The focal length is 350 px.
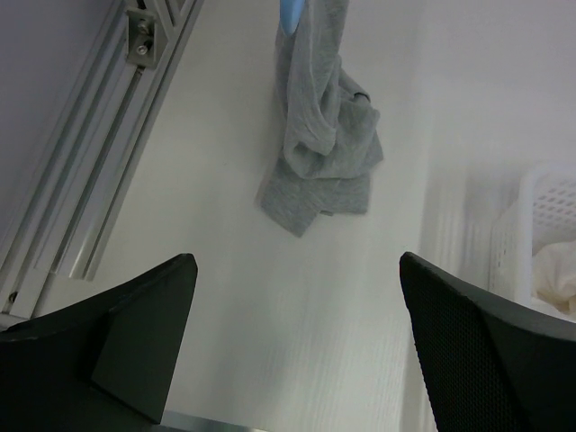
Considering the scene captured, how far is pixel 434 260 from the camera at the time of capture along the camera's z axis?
1.314 ft

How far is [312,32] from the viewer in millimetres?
273

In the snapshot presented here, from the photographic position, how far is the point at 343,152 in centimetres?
35.9

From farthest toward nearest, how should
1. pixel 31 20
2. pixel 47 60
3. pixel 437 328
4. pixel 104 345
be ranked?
pixel 47 60, pixel 31 20, pixel 437 328, pixel 104 345

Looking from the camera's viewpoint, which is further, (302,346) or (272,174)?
(272,174)

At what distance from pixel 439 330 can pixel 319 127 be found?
233 mm

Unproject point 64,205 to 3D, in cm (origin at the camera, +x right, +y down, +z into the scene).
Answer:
(-25.1, -1.2, 38.3)

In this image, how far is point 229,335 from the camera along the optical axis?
1.188 feet

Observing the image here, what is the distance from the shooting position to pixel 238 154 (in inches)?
16.41

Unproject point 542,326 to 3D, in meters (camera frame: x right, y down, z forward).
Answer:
(0.052, 0.023, 0.073)

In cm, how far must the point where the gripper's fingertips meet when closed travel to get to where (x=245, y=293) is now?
23.9

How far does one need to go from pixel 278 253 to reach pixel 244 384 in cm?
13.8

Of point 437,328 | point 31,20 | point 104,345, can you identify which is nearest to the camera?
point 104,345

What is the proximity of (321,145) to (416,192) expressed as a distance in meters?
0.165

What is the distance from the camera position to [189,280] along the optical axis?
0.142 meters

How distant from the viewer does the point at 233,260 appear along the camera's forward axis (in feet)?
1.256

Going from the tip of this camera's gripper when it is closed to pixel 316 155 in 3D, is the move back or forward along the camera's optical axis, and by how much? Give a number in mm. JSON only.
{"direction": "forward", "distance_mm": 205}

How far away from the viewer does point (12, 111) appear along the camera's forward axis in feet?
1.189

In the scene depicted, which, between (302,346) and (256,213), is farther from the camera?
(256,213)

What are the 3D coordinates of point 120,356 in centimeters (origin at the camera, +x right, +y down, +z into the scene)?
(-4.4, 3.5, 8.8)

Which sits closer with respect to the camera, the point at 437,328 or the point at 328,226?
the point at 437,328

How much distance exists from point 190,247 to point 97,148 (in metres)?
0.160

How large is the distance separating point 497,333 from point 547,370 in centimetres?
1.5

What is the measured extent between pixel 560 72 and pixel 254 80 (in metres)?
0.432

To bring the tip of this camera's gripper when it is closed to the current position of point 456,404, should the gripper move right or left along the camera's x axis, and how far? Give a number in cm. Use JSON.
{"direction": "right", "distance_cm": 4.4}

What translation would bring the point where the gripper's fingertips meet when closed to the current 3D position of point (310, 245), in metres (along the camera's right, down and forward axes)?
(0.019, 0.013, 0.245)

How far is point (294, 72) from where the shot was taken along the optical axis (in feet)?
1.020
